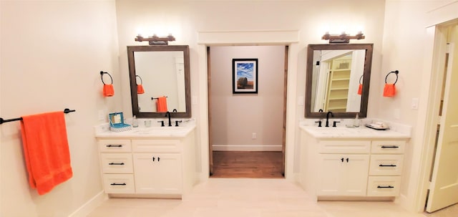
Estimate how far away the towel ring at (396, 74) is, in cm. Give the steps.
Edges: (385, 77), (398, 77)
Real size ≈ 16.8 cm
Apparent size = 398 - 385 = 13 px
Focal length ≈ 180 px
Distance from the camera = focal length × real size / apparent size = 180 × 16.8 / 13 = 232.6 cm
